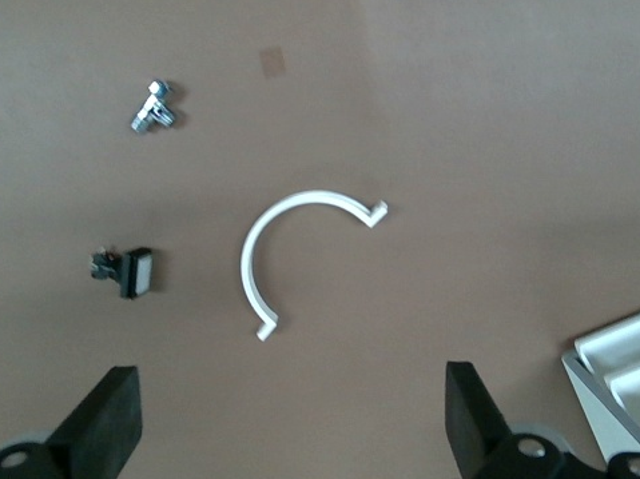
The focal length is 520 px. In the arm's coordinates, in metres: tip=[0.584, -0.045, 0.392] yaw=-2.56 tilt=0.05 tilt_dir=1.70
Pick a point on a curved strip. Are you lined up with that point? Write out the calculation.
Curved strip: at (369, 216)
Going straight down, the gripper lands at: (326, 187)
Gap right in the picture ≈ 0.045 m
Gap up in the picture ≈ -0.028 m
Picture right, in the arm's axes = (cos(yaw), sin(yaw)) = (cos(-2.56), sin(-2.56)) = (-0.836, -0.549)
Picture up, in the arm's axes = (-sin(yaw), cos(yaw)) = (0.549, -0.836)
Move = gap right × picture right + gap up × picture up = 0.045 × (-0.836, -0.549) + (-0.028) × (0.549, -0.836) = (-0.053, -0.001) m
New position = tip + move = (0.584, -0.045) + (-0.053, -0.001) = (0.531, -0.046) m
Distance to move = √((-0.053)² + (-0.001)²) = 0.053 m
Lined up (within 0.02 m)? 0.053 ≥ 0.02, so no
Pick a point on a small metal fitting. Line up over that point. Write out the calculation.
Small metal fitting: at (155, 112)
Going straight down, the gripper lands at: (326, 187)
Gap right in the picture ≈ -0.175 m
Gap up in the picture ≈ 0.083 m
Picture right, in the arm's axes = (cos(yaw), sin(yaw)) = (cos(-2.56), sin(-2.56)) = (-0.836, -0.549)
Picture up, in the arm's axes = (-sin(yaw), cos(yaw)) = (0.549, -0.836)
Move = gap right × picture right + gap up × picture up = -0.175 × (-0.836, -0.549) + 0.083 × (0.549, -0.836) = (0.192, 0.027) m
New position = tip + move = (0.584, -0.045) + (0.192, 0.027) = (0.776, -0.018) m
Distance to move = √(0.192² + 0.027²) = 0.194 m
Lined up already (within 0.02 m)? 0.194 ≥ 0.02, so no
